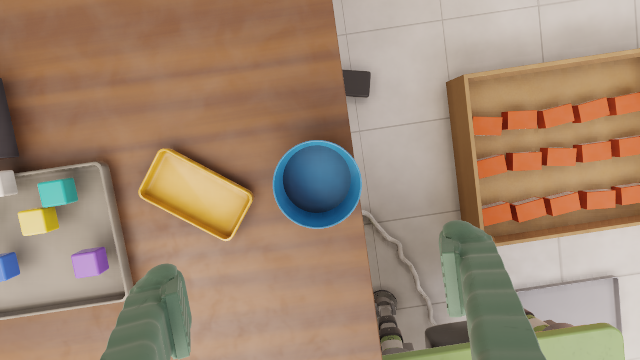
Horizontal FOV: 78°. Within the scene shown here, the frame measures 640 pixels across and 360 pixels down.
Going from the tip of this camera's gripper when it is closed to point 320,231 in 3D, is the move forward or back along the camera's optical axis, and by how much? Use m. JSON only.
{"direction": "forward", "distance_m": 0.296}

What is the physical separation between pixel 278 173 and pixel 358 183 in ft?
0.307

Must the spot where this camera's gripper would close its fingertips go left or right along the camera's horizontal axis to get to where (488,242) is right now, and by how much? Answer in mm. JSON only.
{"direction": "right", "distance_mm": 86}

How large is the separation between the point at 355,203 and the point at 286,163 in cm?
10.8

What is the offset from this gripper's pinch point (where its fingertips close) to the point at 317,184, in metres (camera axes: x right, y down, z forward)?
(0.000, -0.049, 0.280)

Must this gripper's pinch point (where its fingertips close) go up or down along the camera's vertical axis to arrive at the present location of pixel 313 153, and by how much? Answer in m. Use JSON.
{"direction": "up", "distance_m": 0.088}

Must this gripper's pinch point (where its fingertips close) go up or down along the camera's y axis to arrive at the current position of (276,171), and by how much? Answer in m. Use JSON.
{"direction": "up", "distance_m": 0.064}

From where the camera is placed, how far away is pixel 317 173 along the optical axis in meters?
0.506

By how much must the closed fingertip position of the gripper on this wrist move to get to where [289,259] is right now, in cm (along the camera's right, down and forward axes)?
(-3.7, 5.0, 29.9)

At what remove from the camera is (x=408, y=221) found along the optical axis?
4.245 feet

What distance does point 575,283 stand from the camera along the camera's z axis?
129.9 cm

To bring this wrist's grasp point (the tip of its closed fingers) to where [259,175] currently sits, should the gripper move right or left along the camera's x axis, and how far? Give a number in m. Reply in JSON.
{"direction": "left", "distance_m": 0.075}

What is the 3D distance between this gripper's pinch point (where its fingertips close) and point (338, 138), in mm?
305

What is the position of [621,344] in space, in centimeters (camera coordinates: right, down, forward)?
(60.6, 33.1, 80.1)

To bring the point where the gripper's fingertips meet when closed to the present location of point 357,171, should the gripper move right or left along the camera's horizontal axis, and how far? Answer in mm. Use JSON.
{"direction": "right", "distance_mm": 46}

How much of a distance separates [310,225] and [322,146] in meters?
0.106

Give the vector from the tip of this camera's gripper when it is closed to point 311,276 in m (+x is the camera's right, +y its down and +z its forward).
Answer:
(-0.008, 0.073, 0.302)

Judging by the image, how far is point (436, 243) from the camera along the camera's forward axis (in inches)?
51.31

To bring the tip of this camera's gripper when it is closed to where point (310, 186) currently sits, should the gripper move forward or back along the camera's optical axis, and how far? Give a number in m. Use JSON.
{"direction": "forward", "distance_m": 0.280}

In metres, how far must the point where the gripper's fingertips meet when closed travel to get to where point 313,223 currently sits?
0.237
